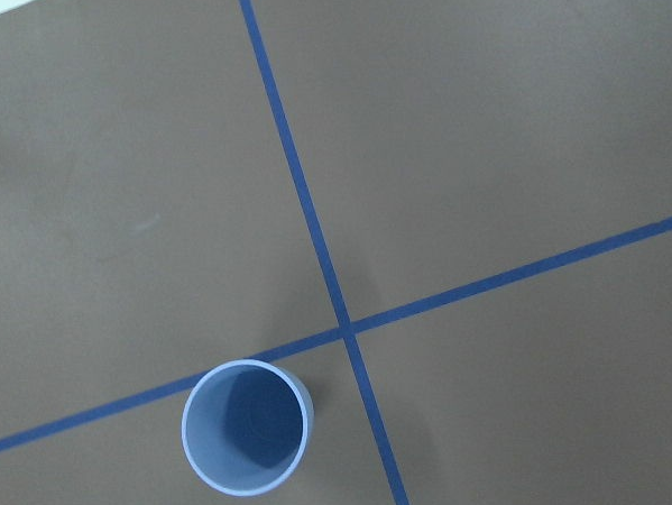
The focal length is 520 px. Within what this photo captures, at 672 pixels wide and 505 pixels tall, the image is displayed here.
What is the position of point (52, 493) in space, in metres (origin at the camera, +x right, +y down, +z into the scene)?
(-0.232, 0.197, 0.421)

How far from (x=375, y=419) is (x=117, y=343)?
0.221m

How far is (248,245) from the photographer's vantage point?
43.6 cm

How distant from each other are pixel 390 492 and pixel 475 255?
0.648ft

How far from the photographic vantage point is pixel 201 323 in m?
0.430

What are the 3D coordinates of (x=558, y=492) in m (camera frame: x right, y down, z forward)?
(0.169, 0.183, 0.395)

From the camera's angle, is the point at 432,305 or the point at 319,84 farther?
the point at 319,84

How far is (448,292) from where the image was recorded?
41.9 centimetres

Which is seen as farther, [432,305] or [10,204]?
[10,204]

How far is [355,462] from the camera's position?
0.408m

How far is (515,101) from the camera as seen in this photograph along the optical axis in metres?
0.436

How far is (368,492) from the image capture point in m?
0.404

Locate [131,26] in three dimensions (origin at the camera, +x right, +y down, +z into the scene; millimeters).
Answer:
(-183, -202, 468)

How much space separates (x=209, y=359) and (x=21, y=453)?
0.175 metres

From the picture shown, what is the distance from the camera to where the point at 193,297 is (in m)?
0.433

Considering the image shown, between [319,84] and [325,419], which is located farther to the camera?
[319,84]

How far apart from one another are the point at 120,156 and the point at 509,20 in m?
0.353

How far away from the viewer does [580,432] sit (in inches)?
15.74

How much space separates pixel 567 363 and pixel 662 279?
10.0 centimetres

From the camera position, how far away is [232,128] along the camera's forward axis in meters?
0.450

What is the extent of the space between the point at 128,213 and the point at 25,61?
176 mm
